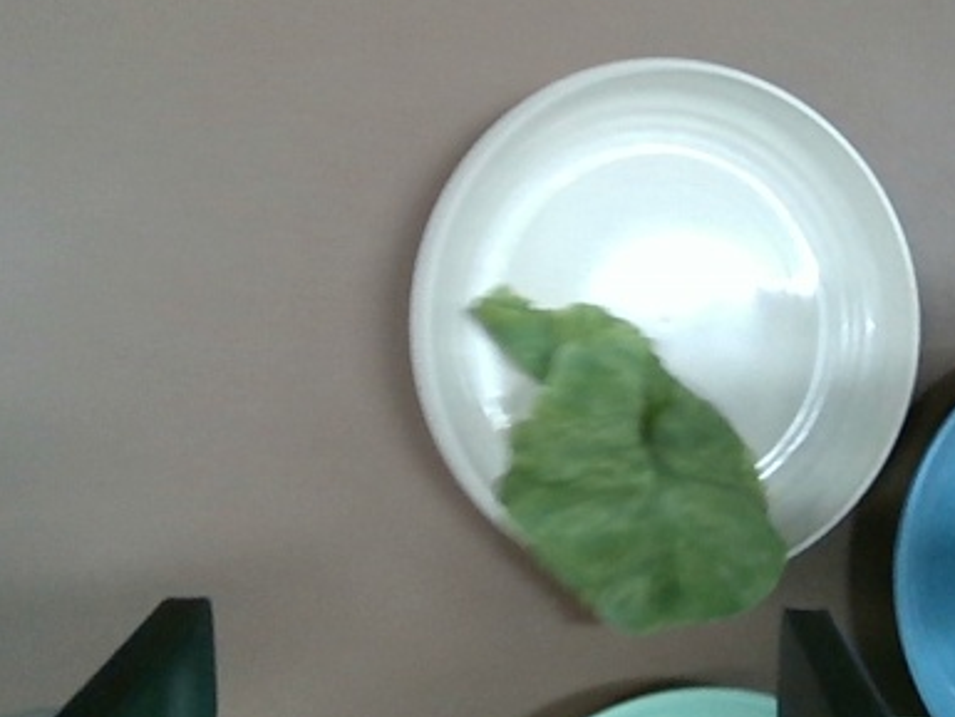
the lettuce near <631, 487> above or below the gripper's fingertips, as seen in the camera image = Above
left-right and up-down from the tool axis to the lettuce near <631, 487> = Right: 3.6 centimetres and down: 2.6 centimetres
